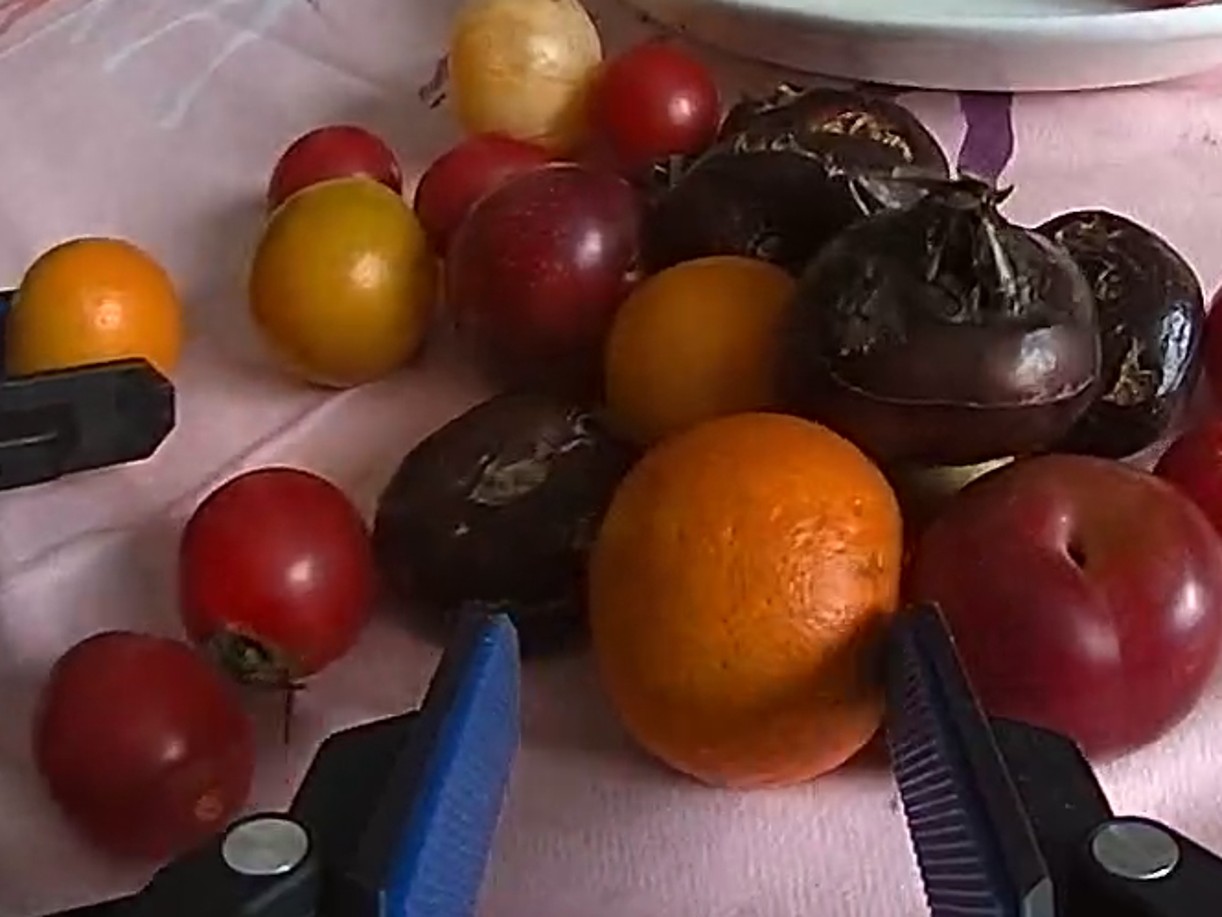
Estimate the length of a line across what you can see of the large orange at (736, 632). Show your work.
Actual span ~ 4.4 cm
Edge pixels: (713, 785), (770, 413)
Span in pixels = sqrt((770 - 713)**2 + (785 - 413)**2) = 376 px
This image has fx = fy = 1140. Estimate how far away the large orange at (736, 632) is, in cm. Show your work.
Distance = focal length * actual span / span in pixels = 1140 * 4.4 / 376 = 13.3 cm
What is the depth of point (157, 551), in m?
0.18
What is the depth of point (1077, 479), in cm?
13.0
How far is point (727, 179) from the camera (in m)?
0.19
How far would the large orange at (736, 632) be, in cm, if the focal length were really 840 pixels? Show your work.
Distance = focal length * actual span / span in pixels = 840 * 4.4 / 376 = 9.8 cm
